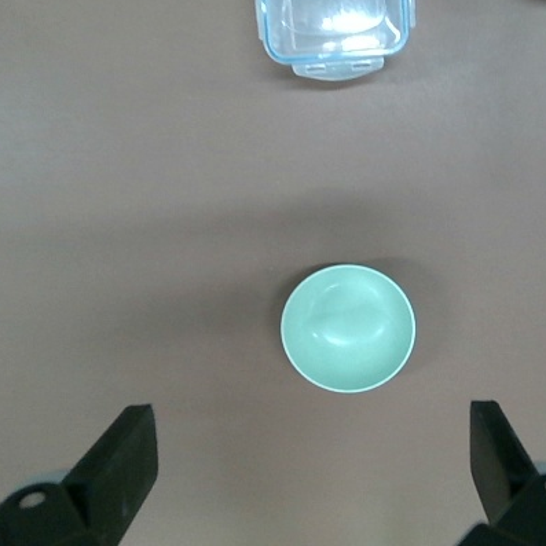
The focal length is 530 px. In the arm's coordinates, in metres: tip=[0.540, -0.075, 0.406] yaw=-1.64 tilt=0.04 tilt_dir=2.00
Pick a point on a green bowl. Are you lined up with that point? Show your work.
Green bowl: pixel (347, 319)
Where the gripper would land: (349, 222)
Error right in the image ≈ -0.003 m
Error up in the image ≈ -0.104 m
Image right, in the arm's axes = (cos(yaw), sin(yaw)) = (cos(-1.64), sin(-1.64)) = (-0.069, -0.998)
Image up, in the arm's axes = (-sin(yaw), cos(yaw)) = (0.998, -0.069)
Move = error right * image right + error up * image up = -0.003 * (-0.069, -0.998) + (-0.104) * (0.998, -0.069) = (-0.104, 0.010) m
New position = tip + move = (0.540, -0.075) + (-0.104, 0.010) = (0.436, -0.065) m
Distance to move = sqrt((-0.104)^2 + 0.010^2) = 0.104 m
Lined up (within 0.02 m)? 0.104 >= 0.02, so no
